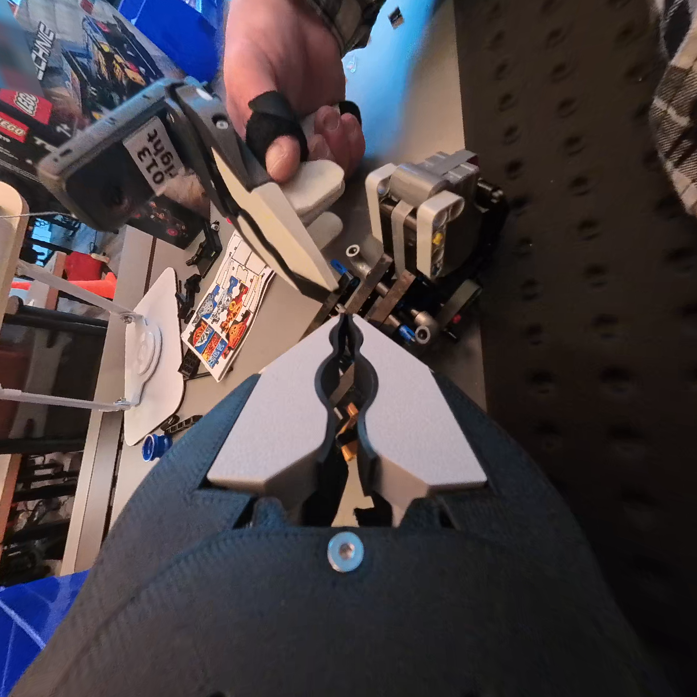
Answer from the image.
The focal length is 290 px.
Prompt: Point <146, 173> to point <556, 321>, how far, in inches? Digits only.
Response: 10.1

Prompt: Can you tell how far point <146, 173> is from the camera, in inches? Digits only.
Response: 7.6

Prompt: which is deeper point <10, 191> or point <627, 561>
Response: point <10, 191>

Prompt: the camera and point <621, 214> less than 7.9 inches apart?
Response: Yes

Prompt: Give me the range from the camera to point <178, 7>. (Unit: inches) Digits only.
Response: 15.2

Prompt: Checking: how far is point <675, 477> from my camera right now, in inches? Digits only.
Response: 3.9

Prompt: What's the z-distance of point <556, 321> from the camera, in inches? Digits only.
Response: 5.0

